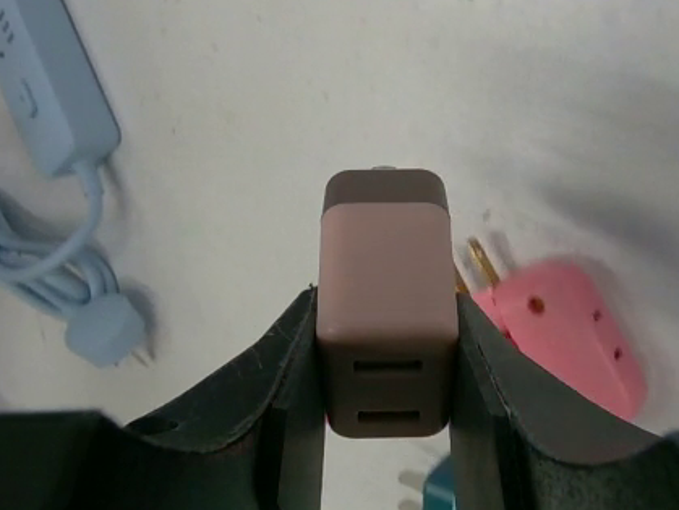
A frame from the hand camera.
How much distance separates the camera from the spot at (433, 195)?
The spot at (433, 195) sits about 130 millimeters away.
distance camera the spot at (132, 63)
It's about 307 millimeters away.
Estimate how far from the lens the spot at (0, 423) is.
Maybe 36 millimeters.
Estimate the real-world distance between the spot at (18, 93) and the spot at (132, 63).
~63 millimeters
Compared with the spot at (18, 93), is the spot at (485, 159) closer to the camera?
yes
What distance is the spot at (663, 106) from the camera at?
Maybe 164 millimeters.
